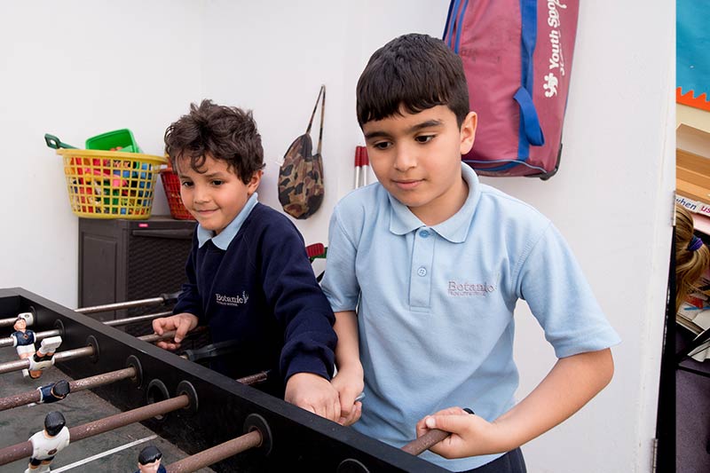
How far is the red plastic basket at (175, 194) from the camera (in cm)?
236.7
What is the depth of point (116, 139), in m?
2.303
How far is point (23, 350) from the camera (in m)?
0.871
